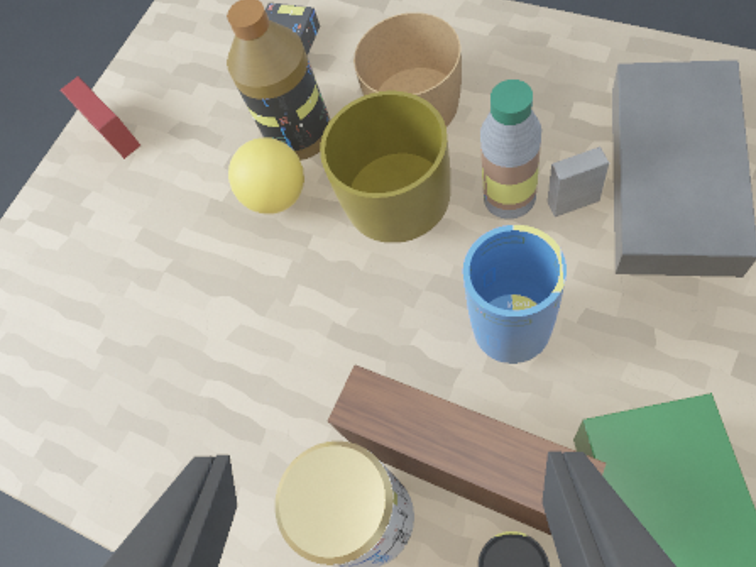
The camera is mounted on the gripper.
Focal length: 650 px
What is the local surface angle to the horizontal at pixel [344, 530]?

0°.

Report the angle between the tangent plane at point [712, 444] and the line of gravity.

90°.

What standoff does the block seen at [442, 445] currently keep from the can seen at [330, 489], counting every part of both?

6 millimetres.

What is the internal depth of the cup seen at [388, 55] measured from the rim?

60 millimetres.

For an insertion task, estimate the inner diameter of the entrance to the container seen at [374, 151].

96 millimetres.

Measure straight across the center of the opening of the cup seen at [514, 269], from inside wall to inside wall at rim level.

60 millimetres.

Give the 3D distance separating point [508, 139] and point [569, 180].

70 millimetres.

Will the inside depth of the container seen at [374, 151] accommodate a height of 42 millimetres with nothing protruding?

Yes.

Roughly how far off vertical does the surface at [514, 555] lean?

90°.

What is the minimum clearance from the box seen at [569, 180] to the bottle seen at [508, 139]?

10 millimetres.

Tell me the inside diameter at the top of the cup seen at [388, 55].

92 millimetres.

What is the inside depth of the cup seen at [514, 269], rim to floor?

101 millimetres.

